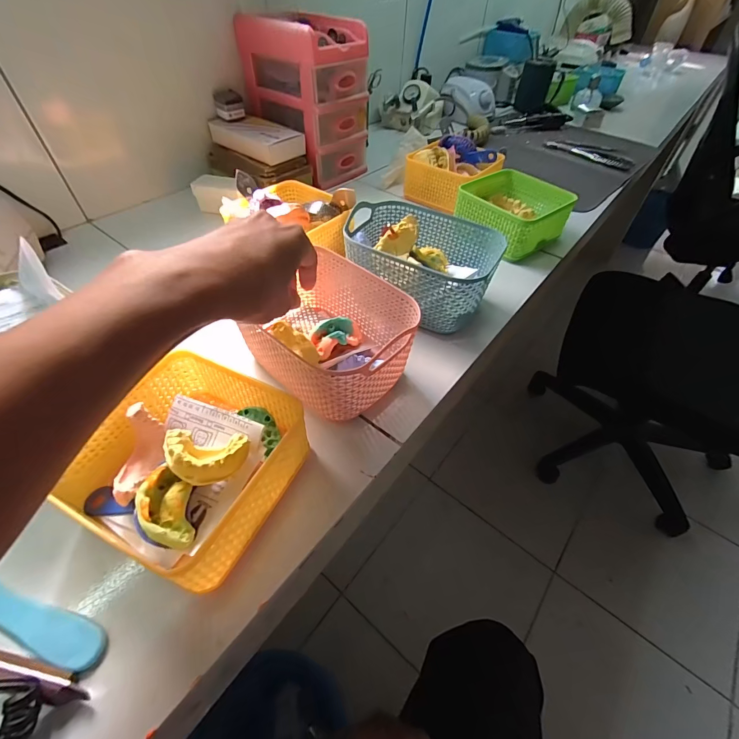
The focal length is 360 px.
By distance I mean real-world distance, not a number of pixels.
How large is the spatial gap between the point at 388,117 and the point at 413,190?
400 mm

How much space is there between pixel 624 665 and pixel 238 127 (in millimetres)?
1407

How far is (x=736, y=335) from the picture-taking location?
2.939 ft

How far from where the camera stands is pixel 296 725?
0.728m

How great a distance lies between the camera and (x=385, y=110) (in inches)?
33.89

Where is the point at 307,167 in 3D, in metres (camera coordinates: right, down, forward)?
(-0.105, -0.345, 0.611)

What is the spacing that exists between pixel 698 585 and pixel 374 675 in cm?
95.3

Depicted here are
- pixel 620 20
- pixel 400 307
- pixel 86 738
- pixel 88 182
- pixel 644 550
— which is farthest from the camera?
pixel 620 20

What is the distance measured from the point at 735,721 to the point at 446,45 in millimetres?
1816

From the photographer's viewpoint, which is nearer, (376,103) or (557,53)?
(376,103)

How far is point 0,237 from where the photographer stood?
0.391m

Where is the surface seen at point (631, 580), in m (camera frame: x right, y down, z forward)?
(0.819, 0.660, 1.116)

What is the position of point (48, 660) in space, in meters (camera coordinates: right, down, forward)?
(-0.184, 0.167, 0.205)

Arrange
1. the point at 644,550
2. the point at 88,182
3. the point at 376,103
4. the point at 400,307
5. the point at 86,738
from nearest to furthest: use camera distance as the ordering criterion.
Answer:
1. the point at 86,738
2. the point at 400,307
3. the point at 88,182
4. the point at 376,103
5. the point at 644,550

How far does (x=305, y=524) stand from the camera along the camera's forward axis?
0.882 ft

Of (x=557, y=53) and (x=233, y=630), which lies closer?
(x=233, y=630)

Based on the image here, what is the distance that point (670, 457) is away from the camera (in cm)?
118.1

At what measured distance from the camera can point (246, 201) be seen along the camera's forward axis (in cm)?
46.9

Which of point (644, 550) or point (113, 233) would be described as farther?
point (644, 550)

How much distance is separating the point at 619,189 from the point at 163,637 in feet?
3.001

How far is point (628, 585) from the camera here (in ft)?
3.668

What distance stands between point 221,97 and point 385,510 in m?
1.032

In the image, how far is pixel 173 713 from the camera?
202mm
